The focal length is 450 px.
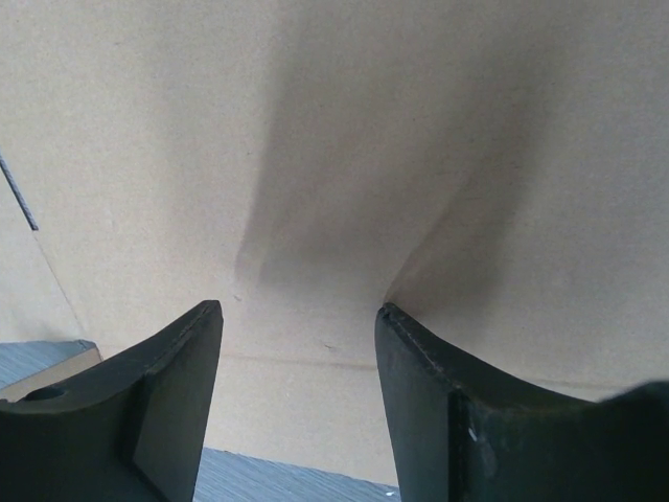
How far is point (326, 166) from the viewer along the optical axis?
132mm

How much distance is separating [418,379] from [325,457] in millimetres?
122

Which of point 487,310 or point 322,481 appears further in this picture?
point 322,481

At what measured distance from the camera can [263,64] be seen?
0.123 metres

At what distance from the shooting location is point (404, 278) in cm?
14.2

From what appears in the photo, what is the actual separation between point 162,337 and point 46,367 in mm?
179

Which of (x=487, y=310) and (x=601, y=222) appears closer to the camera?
(x=601, y=222)

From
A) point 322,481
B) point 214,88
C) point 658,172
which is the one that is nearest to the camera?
point 658,172

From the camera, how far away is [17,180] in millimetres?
174

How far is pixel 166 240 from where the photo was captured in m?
0.165

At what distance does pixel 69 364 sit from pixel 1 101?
13.2cm

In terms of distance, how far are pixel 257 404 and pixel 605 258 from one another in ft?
0.469

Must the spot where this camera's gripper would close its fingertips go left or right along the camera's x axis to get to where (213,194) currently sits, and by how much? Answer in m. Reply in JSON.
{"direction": "left", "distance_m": 0.027}

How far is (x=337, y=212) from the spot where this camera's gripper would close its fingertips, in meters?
0.036

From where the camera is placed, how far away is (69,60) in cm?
14.0

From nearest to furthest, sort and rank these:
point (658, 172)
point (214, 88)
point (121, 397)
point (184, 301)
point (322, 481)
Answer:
point (121, 397) → point (658, 172) → point (214, 88) → point (184, 301) → point (322, 481)

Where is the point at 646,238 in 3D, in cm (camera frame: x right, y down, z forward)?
(7.7, -0.3, 11.6)

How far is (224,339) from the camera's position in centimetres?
18.1

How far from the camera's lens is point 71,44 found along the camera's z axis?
137 millimetres

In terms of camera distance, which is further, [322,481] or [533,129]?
[322,481]

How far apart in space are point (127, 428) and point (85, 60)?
12.2 centimetres

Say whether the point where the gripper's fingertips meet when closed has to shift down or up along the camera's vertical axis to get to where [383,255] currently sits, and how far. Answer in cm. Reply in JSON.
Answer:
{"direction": "up", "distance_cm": 1.8}

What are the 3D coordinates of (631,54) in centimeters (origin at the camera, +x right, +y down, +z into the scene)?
(6.2, -4.1, 9.9)

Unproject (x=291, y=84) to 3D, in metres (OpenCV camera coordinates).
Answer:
(-0.012, -0.045, 0.123)

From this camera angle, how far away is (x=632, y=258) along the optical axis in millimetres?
119

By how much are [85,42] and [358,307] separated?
0.121 meters

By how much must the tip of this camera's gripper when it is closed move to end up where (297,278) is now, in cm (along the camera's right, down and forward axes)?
(0.0, -1.0, 0.6)
